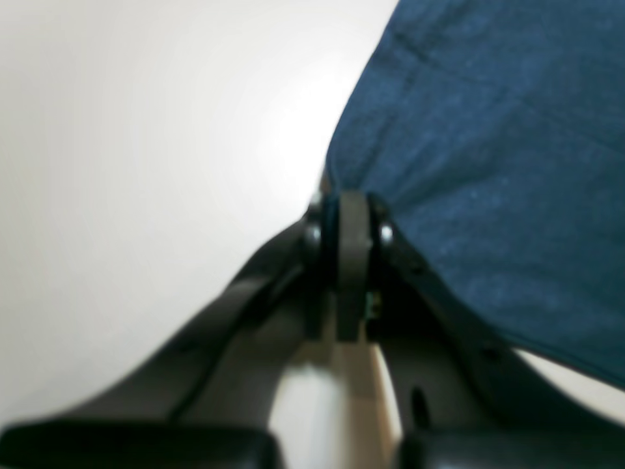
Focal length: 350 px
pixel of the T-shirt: (566, 163)
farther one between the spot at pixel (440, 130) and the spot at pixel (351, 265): The spot at pixel (440, 130).
